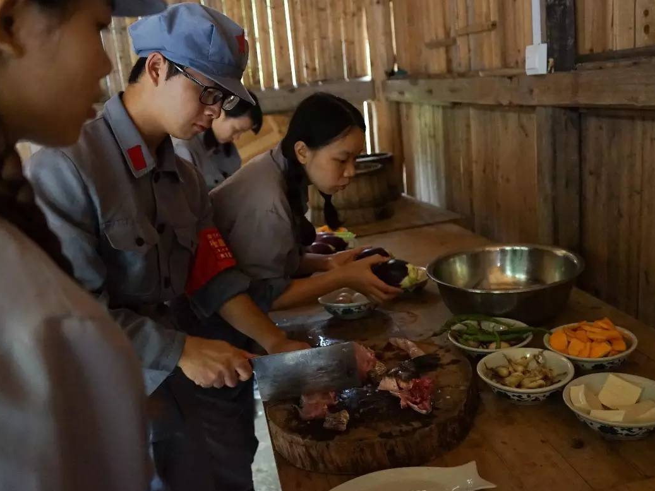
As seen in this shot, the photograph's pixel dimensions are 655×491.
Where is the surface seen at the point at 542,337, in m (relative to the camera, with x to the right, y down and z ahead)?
(0.62, 0.26, 1.76)

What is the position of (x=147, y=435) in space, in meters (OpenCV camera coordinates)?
(-0.17, 0.18, 0.58)

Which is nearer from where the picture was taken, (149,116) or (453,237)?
(149,116)

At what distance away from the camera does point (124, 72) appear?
4495 millimetres

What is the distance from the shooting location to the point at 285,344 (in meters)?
1.67

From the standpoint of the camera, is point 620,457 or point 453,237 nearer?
point 620,457

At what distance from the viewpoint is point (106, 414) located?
530 mm

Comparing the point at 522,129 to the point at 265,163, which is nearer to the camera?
the point at 265,163

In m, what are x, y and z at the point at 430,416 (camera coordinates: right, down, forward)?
(0.22, 0.36, 1.30)

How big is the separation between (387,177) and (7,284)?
3249 mm

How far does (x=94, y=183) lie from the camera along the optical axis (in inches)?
54.1

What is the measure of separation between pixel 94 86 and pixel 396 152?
3953mm

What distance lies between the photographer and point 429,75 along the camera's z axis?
3.77 m

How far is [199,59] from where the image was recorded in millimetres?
1421

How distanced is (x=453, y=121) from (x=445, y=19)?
585 millimetres

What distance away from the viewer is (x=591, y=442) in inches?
50.8

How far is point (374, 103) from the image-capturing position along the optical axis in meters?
4.58

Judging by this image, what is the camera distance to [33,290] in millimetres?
480

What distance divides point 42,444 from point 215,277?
49.2 inches

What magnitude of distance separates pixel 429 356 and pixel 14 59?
47.8 inches

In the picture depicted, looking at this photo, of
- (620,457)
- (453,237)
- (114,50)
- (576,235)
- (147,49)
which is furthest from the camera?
(114,50)

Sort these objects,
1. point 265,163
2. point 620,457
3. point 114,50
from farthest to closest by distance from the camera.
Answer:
point 114,50 → point 265,163 → point 620,457

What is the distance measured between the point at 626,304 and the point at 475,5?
5.59ft
